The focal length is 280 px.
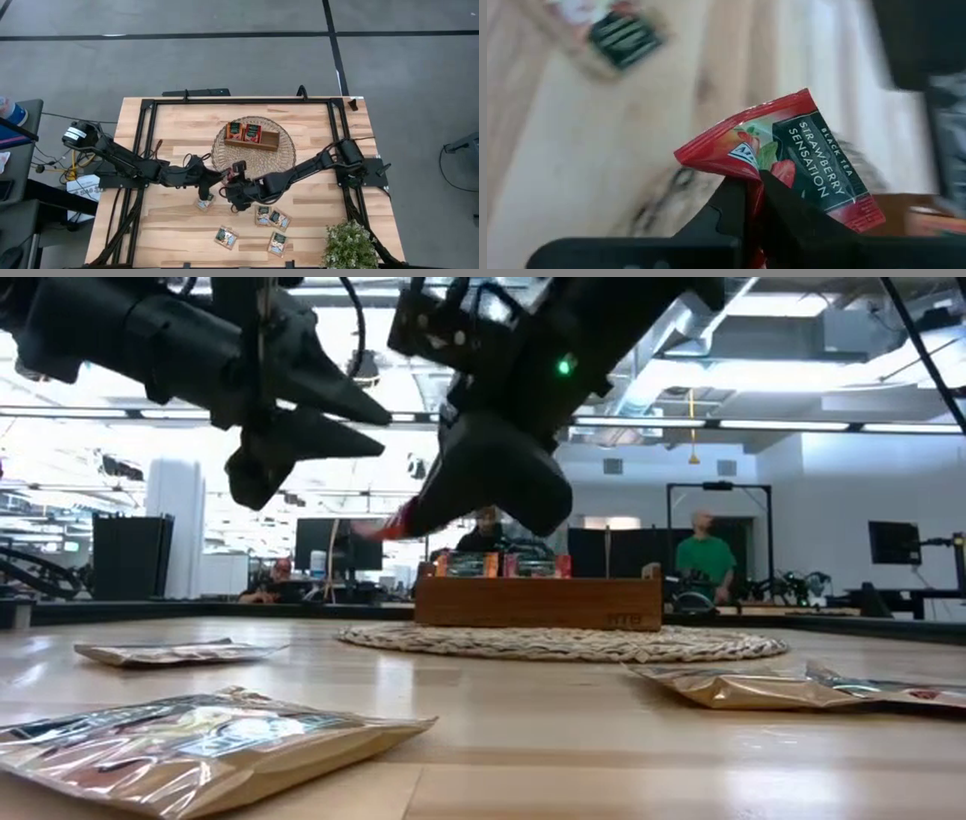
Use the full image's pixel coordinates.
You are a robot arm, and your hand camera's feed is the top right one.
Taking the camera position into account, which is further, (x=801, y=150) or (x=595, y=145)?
(x=595, y=145)

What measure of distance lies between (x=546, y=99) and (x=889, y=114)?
386 mm

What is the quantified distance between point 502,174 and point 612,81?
70 millimetres

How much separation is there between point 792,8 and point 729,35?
0.10 meters

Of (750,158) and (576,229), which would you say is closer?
(750,158)

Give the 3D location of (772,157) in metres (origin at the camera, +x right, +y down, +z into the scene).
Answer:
(0.018, 0.009, 0.110)

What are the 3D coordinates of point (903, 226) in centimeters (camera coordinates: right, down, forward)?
(14.2, 7.4, 22.1)

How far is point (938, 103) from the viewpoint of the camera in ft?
1.45

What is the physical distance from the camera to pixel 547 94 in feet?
0.45

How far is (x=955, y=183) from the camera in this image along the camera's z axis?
400 mm

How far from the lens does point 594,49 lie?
0.513 feet

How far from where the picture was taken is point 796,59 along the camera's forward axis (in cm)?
27.2

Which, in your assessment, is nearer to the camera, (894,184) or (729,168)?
(729,168)

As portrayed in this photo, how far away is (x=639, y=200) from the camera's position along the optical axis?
0.15 m

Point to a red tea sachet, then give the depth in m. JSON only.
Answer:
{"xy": [791, 161], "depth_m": 0.111}

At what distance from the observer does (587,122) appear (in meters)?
0.15

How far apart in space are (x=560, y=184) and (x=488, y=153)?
0.105 feet

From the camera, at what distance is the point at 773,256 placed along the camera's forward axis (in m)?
0.08
